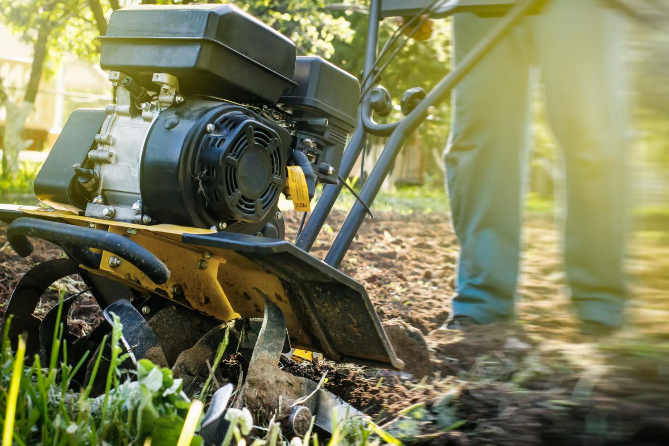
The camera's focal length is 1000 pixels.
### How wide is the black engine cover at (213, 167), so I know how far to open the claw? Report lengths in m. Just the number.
0.19

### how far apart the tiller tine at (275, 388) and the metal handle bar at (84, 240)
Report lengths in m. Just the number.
0.31

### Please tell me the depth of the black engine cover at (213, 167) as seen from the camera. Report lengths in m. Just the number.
1.34

